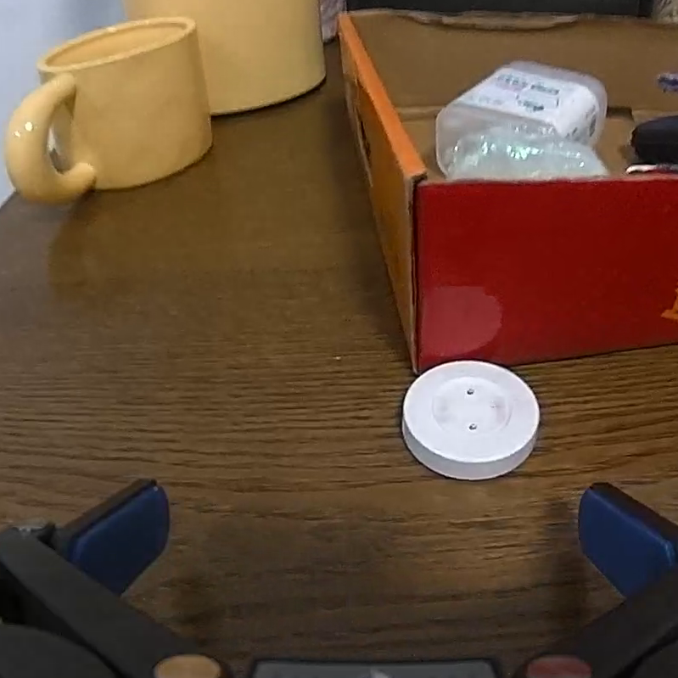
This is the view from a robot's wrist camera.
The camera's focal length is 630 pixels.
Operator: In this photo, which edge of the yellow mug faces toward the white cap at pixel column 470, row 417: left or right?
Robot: right
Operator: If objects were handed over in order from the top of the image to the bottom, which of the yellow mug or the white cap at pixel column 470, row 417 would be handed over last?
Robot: the white cap
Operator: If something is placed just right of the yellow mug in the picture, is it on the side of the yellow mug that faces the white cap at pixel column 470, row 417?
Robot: yes
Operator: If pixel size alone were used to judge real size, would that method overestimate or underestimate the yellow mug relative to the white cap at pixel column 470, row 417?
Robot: underestimate
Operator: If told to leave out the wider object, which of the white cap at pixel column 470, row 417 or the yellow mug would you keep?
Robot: the white cap
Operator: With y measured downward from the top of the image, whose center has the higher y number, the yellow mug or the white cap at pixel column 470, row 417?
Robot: the white cap
